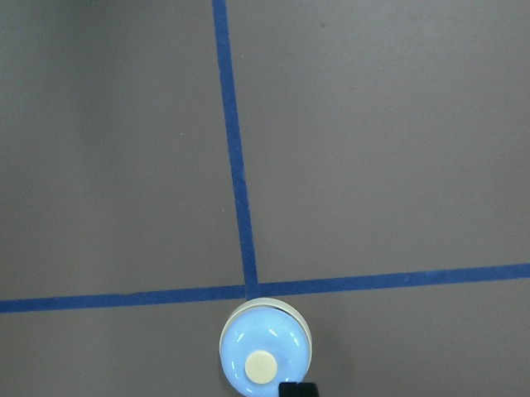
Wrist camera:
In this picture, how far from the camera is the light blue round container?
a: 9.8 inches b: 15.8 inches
a
